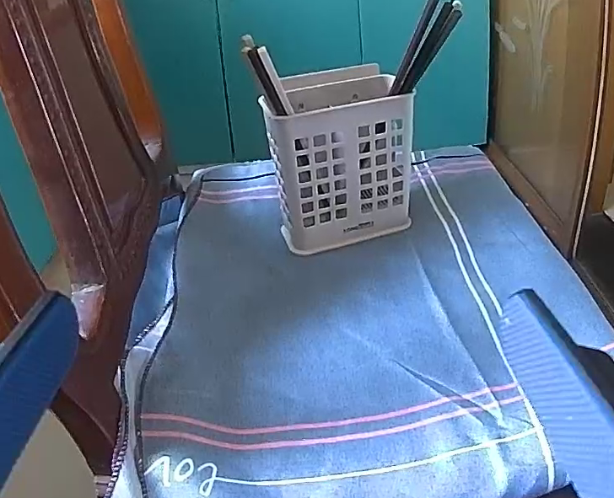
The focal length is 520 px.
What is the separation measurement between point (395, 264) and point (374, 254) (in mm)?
28

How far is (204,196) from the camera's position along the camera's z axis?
0.605 meters

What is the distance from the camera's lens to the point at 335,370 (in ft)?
1.304

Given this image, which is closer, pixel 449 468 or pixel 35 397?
pixel 35 397

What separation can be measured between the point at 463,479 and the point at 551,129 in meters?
1.129

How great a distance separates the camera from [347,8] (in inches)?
55.18

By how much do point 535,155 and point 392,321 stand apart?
1.098 metres

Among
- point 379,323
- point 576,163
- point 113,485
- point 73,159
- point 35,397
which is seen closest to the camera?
point 35,397

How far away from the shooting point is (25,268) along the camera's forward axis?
24.6 centimetres

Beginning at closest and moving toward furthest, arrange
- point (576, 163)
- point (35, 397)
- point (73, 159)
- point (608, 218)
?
point (35, 397)
point (73, 159)
point (576, 163)
point (608, 218)

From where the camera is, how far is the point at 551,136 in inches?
47.42

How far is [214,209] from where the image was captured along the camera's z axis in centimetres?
58.7

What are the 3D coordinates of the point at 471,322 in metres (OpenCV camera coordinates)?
(0.137, 0.065, 0.418)

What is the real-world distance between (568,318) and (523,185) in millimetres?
1125

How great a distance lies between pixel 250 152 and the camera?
165.5cm

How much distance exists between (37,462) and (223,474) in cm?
65.1

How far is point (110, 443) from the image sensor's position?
0.301m

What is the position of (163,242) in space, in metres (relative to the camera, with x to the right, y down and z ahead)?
(-0.156, -0.005, 0.550)

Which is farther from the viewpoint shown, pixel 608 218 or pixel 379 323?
pixel 608 218

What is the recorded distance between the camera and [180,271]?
1.621 ft

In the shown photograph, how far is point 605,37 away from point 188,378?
988 millimetres

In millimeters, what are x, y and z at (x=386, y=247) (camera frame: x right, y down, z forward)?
(81, -1, 525)

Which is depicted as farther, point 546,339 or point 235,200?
point 235,200
